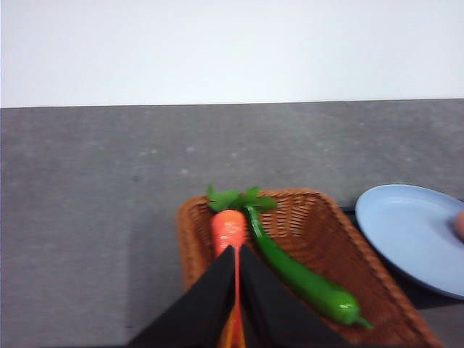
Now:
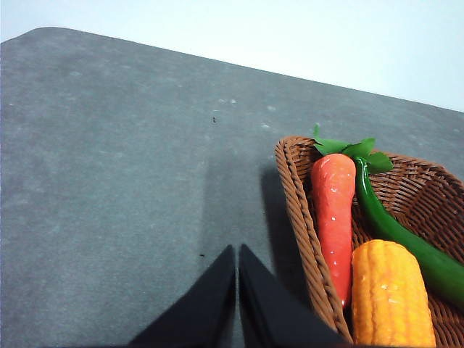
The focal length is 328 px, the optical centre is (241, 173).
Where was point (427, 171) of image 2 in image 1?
[309, 198]
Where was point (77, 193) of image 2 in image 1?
[16, 297]
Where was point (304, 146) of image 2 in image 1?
[202, 205]
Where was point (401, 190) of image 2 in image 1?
[294, 217]
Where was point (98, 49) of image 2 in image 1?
[18, 127]
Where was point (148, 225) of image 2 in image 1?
[80, 311]
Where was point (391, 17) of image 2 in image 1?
[284, 36]
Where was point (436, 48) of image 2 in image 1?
[332, 53]
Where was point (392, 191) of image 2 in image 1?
[287, 220]
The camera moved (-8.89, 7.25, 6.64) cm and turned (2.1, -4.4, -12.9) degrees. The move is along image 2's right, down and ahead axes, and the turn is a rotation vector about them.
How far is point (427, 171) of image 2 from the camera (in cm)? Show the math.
In image 1: (309, 198)
Lens distortion: small
With the camera's turn undone = (309, 198) rotated by (-2.1, 4.4, 12.9) degrees = (327, 228)
Shift in x = 327 - 427 = -100 px
Pixels from centre = 327 - 241 = 86 px
Depth = (focal length × move right - pixels from centre × move ahead) / shift = (328 × (-8.89) - 86 × 6.64) / (-100) = (-2915.92 - 571.04) / (-100) = -3486.96 / (-100) = 34.9 cm
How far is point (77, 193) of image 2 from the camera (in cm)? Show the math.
In image 1: (16, 297)
Lens distortion: small
With the camera's turn undone = (16, 297) rotated by (-2.1, 4.4, 12.9) degrees = (27, 255)
Shift in y = 255 - 193 = 62 px
Pixels from centre = 255 - 173 = 82 px
Depth = (focal length × move down - pixels from centre × move ahead) / shift = (328 × 7.25 - 82 × 6.64) / 62 = (2378 - 544.48) / 62 = 1833.52 / 62 = 29.6 cm
